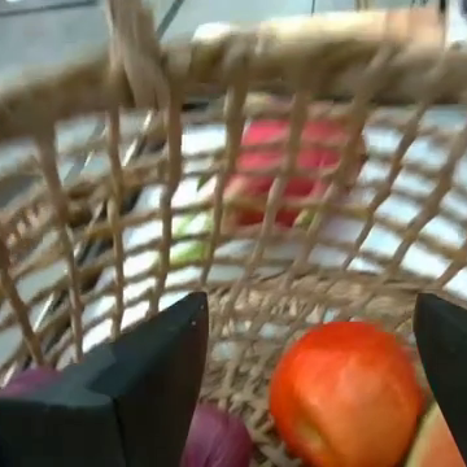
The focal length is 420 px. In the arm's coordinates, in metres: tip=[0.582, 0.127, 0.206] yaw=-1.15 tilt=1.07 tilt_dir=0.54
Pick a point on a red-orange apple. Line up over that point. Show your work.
Red-orange apple: pixel (348, 391)
Spot straight below the gripper: (349, 426)
Error right in the image ≈ 0.002 m
Error up in the image ≈ 0.013 m
Image right, in the arm's axes = (cos(yaw), sin(yaw)) = (cos(-1.15), sin(-1.15)) = (0.408, -0.913)
Image up, in the arm's axes = (-sin(yaw), cos(yaw)) = (0.913, 0.408)
Move = error right * image right + error up * image up = 0.002 * (0.408, -0.913) + 0.013 * (0.913, 0.408) = (0.013, 0.003) m
Goal = tip + move = (0.582, 0.127) + (0.013, 0.003) = (0.595, 0.130) m
Distance to move = sqrt(0.013^2 + 0.003^2) = 0.013 m
Lined up already (within 0.02 m)? 0.013 < 0.02, so yes
